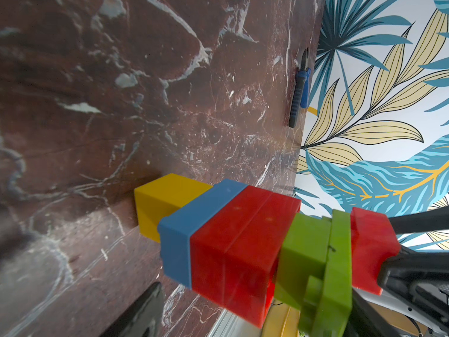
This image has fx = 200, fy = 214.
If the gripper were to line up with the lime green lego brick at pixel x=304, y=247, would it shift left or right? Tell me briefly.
Right for the lime green lego brick at pixel x=304, y=247.
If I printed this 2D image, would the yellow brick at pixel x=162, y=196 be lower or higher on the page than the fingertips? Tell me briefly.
In the 2D image, the yellow brick at pixel x=162, y=196 appears higher than the fingertips.
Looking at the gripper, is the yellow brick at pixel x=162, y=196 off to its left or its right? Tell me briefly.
My answer: left.
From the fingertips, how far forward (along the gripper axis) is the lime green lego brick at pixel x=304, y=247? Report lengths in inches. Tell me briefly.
0.2 inches ahead.
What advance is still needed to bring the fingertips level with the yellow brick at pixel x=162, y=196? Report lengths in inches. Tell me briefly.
About 1.7 inches, forward only.
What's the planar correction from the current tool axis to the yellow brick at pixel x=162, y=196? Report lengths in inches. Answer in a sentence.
In the tool frame, pointing the fingers straight at the yellow brick at pixel x=162, y=196 calls for a shift of 2.0 inches left and 0.8 inches up.
